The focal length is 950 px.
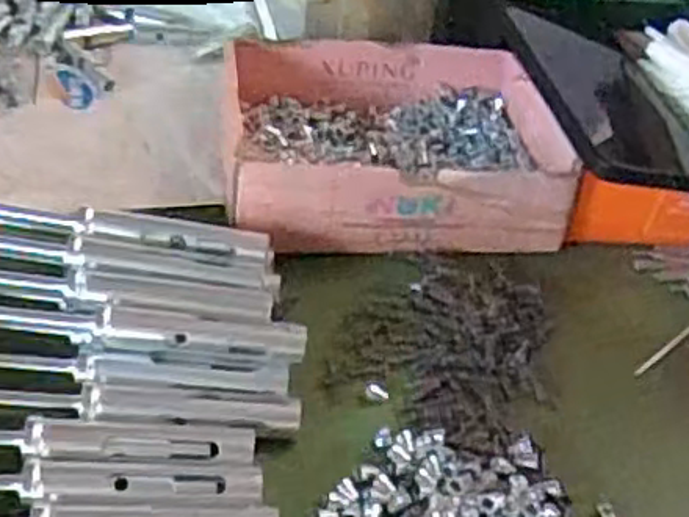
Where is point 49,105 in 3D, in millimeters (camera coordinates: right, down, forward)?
(-171, -89, 562)

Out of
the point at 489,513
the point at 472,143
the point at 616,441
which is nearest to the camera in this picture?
the point at 489,513

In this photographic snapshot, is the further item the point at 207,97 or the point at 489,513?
the point at 207,97

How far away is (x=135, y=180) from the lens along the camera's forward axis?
0.523m

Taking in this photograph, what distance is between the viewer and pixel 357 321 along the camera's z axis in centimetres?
44.6

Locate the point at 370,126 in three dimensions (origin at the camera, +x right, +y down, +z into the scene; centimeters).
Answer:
(1.5, -7.7, 55.9)

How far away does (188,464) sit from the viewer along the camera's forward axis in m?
0.370

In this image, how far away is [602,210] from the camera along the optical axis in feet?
1.637

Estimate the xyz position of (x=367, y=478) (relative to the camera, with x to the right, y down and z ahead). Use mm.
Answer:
(9, 89, 385)

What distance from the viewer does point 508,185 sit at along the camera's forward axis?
1.533ft

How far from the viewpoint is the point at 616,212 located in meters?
0.498

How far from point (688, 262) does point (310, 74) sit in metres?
0.237

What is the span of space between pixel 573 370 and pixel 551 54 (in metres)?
0.181

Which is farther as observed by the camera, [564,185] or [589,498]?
[564,185]

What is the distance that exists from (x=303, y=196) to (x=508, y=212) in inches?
4.11

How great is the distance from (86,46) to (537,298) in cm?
33.0

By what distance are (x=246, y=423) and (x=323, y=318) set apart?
0.249 feet

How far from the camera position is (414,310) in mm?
451

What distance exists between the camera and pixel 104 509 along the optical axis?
350 mm

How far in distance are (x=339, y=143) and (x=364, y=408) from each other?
0.187 m

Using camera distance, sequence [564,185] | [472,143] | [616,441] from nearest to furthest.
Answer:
[616,441] < [564,185] < [472,143]

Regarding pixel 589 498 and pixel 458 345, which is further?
pixel 458 345

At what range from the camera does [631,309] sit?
1.561 ft
